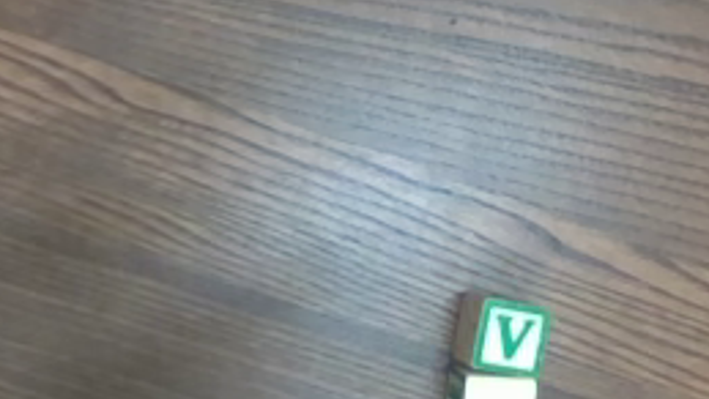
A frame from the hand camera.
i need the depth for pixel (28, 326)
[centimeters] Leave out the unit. 36.4
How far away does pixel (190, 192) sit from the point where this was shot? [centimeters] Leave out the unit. 37.4
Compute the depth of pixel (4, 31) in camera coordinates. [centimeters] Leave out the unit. 36.5
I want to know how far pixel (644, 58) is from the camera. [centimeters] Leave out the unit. 40.6
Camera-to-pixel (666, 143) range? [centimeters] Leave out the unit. 40.7
